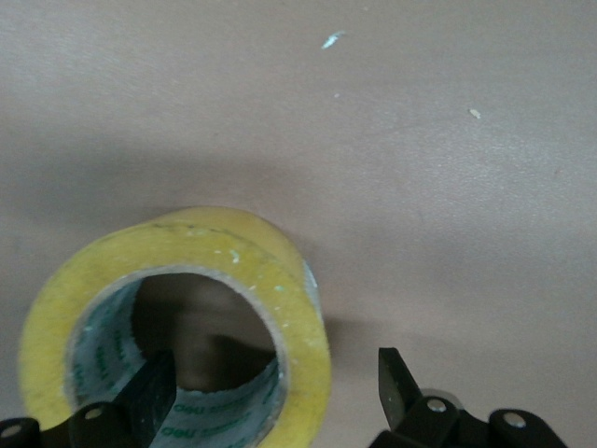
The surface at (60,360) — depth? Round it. around 5 inches
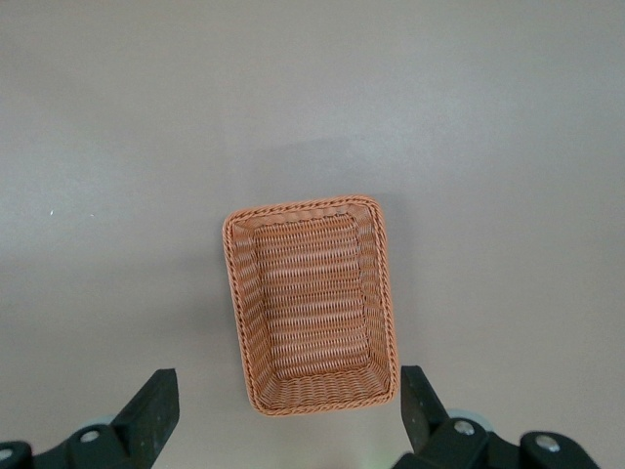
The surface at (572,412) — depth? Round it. around 26 inches
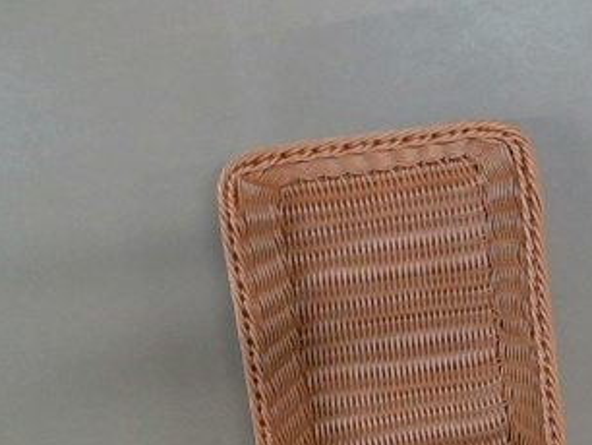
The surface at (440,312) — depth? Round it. around 25 inches
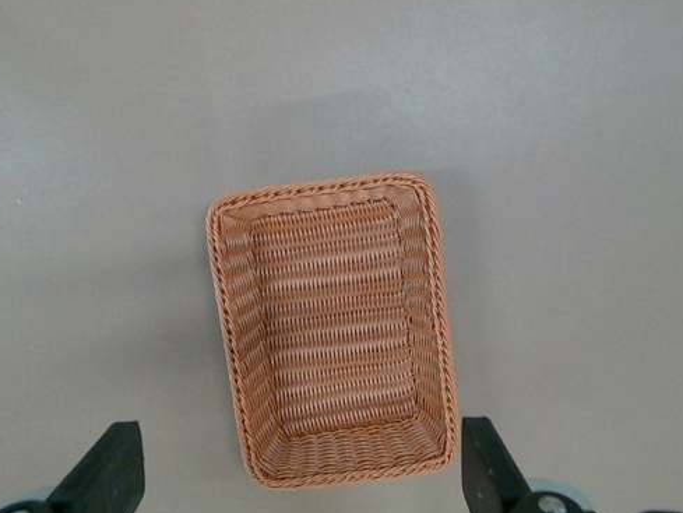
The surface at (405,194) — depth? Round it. around 23 inches
